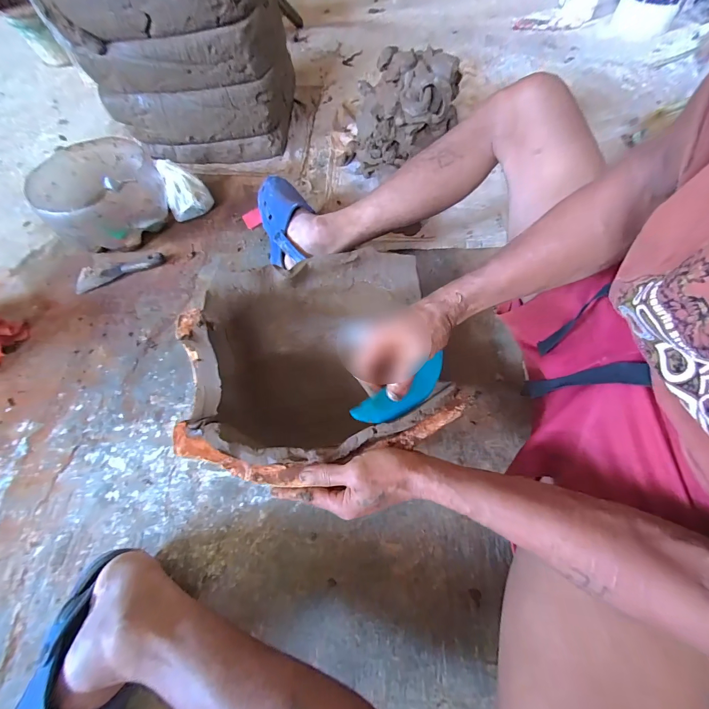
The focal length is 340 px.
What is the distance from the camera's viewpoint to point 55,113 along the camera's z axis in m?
1.051

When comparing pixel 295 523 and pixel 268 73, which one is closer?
pixel 295 523

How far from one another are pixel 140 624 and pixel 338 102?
1.167 meters

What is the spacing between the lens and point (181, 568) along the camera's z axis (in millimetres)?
457

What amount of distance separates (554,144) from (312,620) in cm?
72.4

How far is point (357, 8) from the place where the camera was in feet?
4.041

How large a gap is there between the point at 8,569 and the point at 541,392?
768mm

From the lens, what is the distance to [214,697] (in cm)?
29.9

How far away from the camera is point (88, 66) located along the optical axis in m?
0.683

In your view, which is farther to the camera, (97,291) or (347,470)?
(97,291)

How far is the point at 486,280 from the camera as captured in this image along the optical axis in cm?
35.7

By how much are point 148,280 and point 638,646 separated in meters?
0.875

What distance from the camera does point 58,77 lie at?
3.741ft

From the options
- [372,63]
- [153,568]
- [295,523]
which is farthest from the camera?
[372,63]

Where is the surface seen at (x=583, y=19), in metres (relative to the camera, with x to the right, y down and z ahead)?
(0.713, -1.041, 1.047)

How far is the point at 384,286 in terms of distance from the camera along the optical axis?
485mm

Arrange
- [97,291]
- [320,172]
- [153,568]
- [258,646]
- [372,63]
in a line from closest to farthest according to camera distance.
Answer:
1. [258,646]
2. [153,568]
3. [97,291]
4. [320,172]
5. [372,63]

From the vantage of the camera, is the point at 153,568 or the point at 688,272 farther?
the point at 153,568

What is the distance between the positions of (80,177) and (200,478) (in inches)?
28.90

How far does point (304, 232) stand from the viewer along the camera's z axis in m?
0.593

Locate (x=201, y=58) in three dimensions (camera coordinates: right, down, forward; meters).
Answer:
(-0.300, -0.580, 0.660)

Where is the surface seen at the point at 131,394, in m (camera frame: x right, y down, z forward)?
(-0.385, 0.070, 0.582)

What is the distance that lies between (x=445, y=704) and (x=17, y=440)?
0.722 meters
